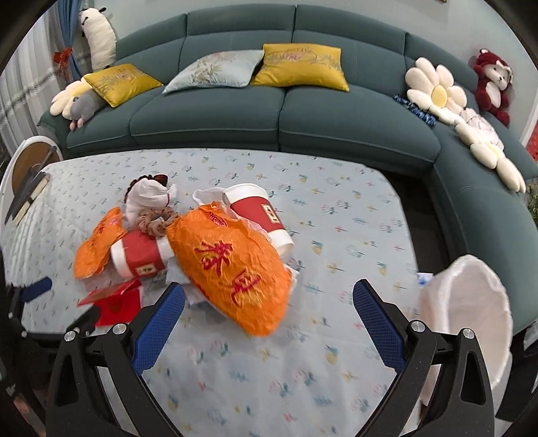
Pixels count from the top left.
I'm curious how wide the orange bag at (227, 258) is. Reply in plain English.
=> The width across the orange bag at (227, 258) works out to 8cm.
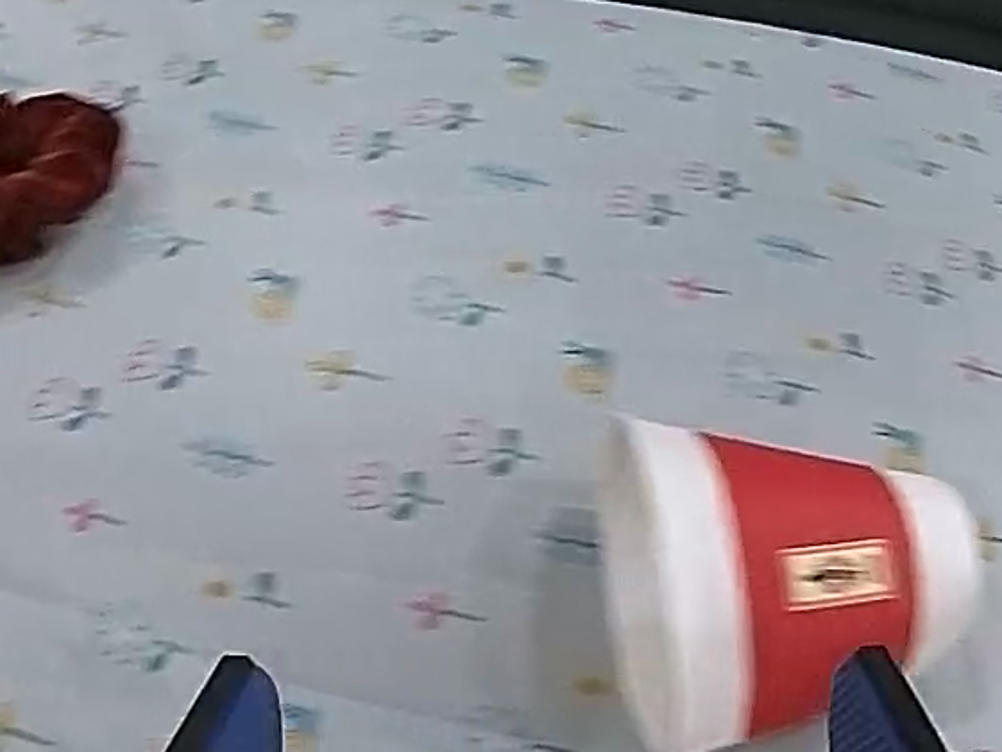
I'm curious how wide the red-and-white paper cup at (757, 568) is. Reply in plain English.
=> The width across the red-and-white paper cup at (757, 568) works out to 7cm.
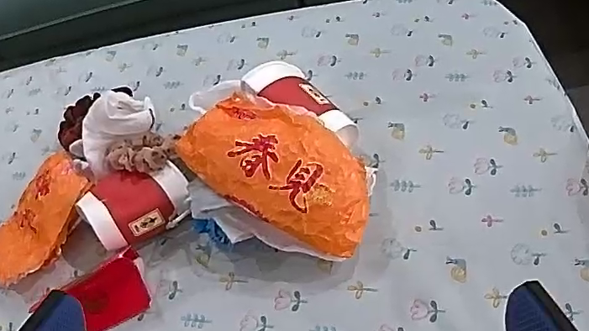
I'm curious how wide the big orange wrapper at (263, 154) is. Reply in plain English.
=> The width across the big orange wrapper at (263, 154) works out to 8cm.
